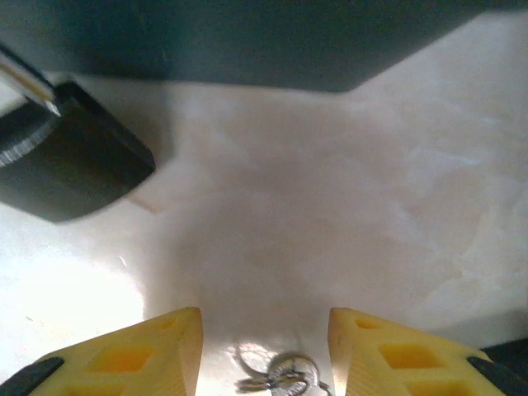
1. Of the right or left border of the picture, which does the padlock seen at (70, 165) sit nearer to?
left
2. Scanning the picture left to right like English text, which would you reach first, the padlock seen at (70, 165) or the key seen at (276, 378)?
the padlock
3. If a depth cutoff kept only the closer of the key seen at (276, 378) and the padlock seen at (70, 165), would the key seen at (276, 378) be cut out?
yes
